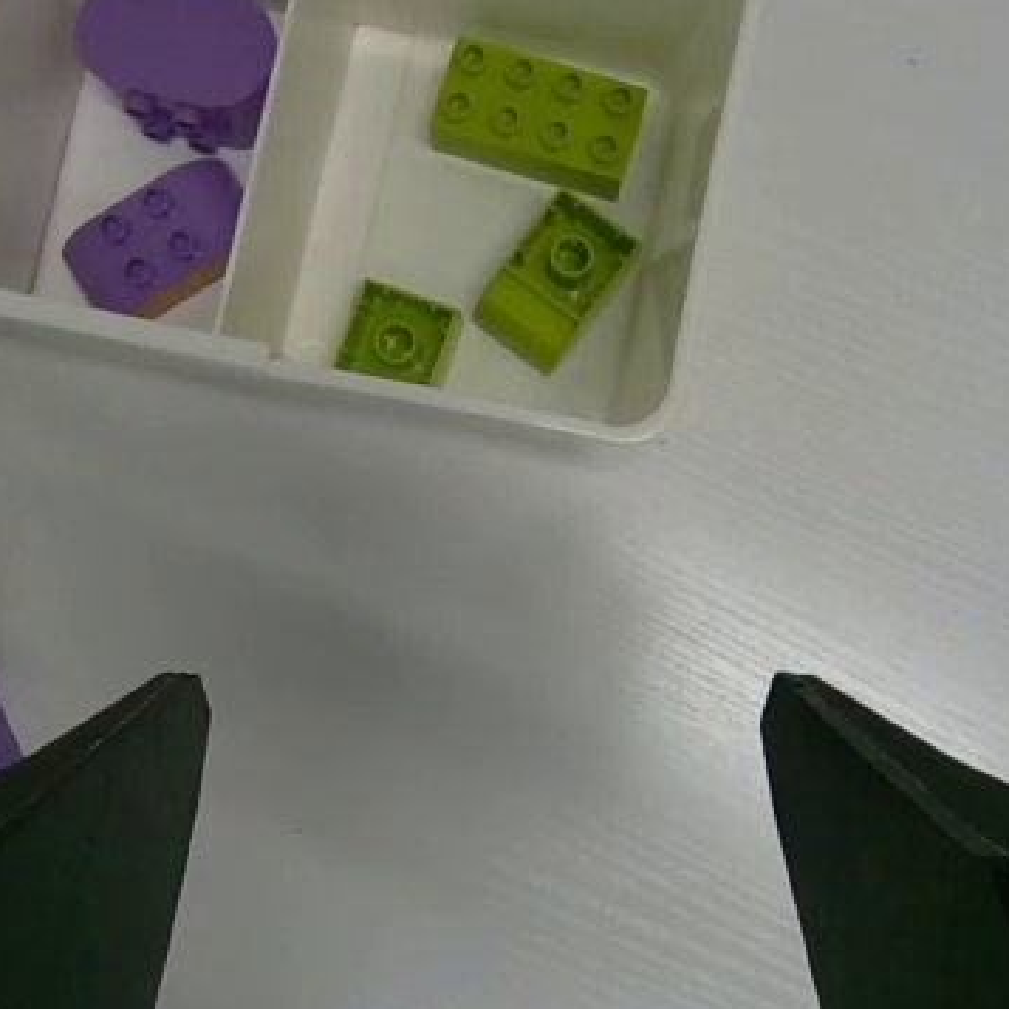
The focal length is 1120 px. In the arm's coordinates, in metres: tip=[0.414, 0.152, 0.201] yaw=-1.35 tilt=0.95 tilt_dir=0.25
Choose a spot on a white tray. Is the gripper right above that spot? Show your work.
White tray: at (699, 182)
Going straight down, the gripper lands at: (525, 662)
Error right in the picture ~ 0.050 m
Error up in the picture ~ 0.126 m
Picture right, in the arm's axes = (cos(yaw), sin(yaw)) = (cos(-1.35), sin(-1.35)) = (0.219, -0.976)
Picture up, in the arm's axes = (-sin(yaw), cos(yaw)) = (0.976, 0.219)
Move = error right * picture right + error up * picture up = 0.050 * (0.219, -0.976) + 0.126 * (0.976, 0.219) = (0.134, -0.021) m
New position = tip + move = (0.414, 0.152) + (0.134, -0.021) = (0.548, 0.131) m
Distance to move = sqrt(0.134**2 + (-0.021)**2) = 0.136 m
Lined up (within 0.02 m)? 0.136 >= 0.02, so no
